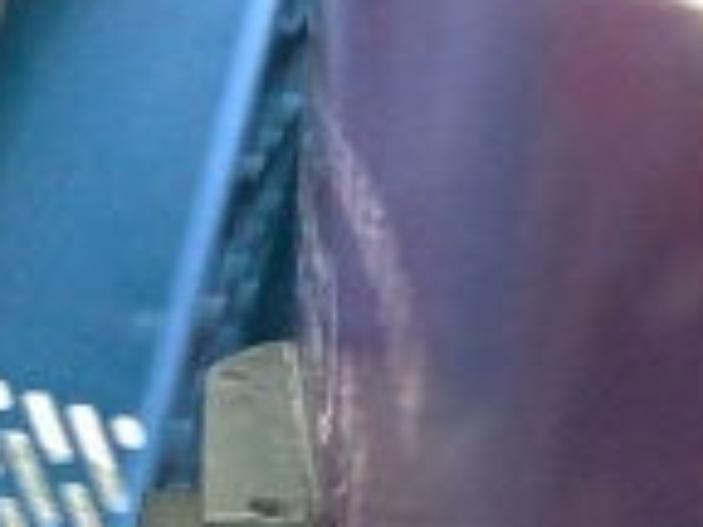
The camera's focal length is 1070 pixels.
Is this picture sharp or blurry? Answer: Blurry and grainy
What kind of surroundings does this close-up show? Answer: It shows a blue plastic-looking panel with slots next to a shiny purple surface, with little else of the setting visible.
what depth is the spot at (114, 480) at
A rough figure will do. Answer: It's about 25 cm away.
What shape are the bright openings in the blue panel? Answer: Slanted, rounded slots
